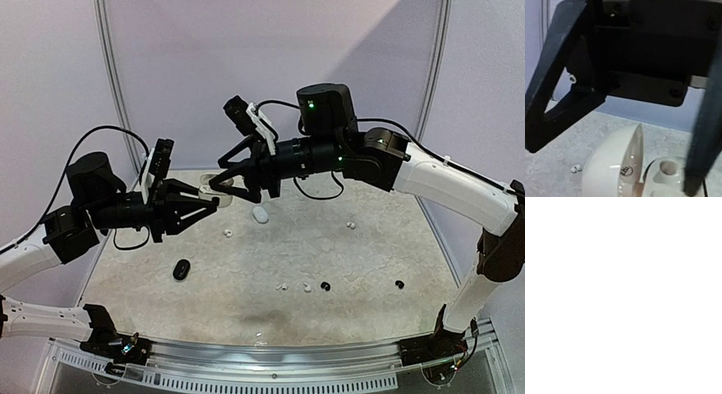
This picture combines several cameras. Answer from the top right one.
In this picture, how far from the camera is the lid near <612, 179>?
Around 7.5 centimeters.
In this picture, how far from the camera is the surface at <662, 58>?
Around 14.0 centimeters.
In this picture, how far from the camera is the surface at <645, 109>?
Around 86.2 centimeters.
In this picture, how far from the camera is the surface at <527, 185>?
Around 56.2 centimeters.
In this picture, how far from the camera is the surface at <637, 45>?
Around 14.1 centimeters.
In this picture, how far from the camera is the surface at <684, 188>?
Around 7.2 centimeters.
